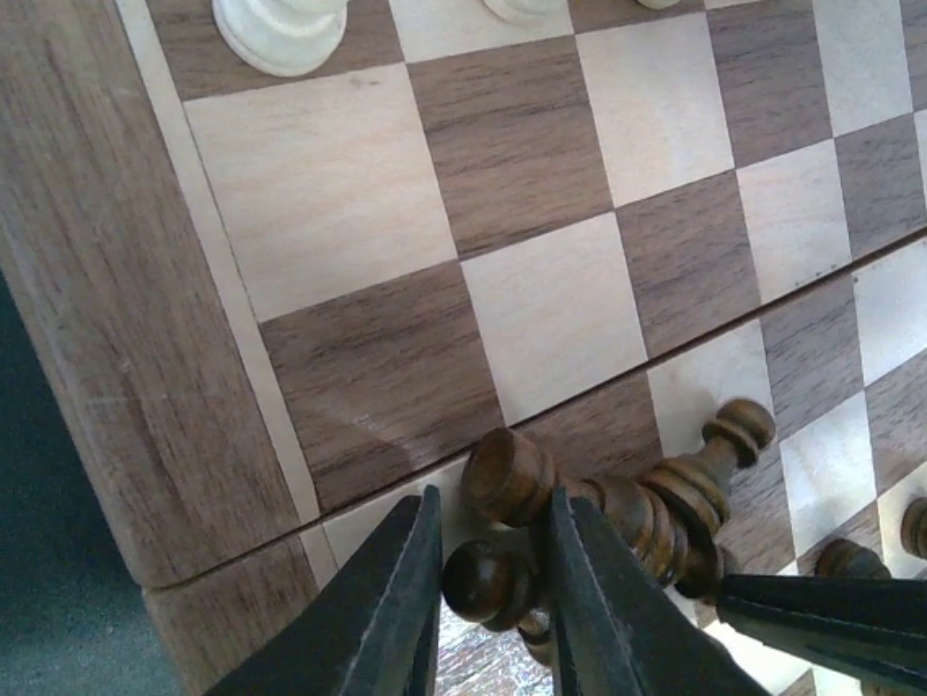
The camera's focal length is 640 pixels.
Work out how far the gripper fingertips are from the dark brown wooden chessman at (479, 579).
8mm
